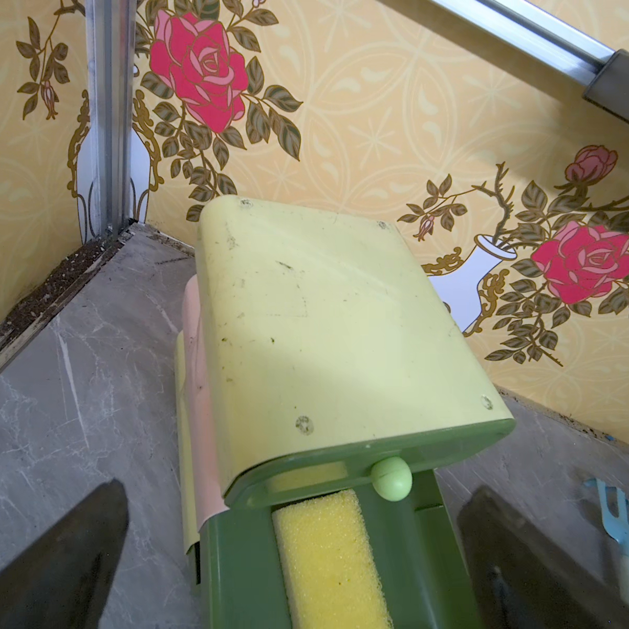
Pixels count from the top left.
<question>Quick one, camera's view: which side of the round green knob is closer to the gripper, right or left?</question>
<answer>left</answer>
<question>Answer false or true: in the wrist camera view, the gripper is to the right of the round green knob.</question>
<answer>false</answer>
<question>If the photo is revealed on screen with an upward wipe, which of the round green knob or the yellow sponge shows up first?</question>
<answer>the yellow sponge</answer>
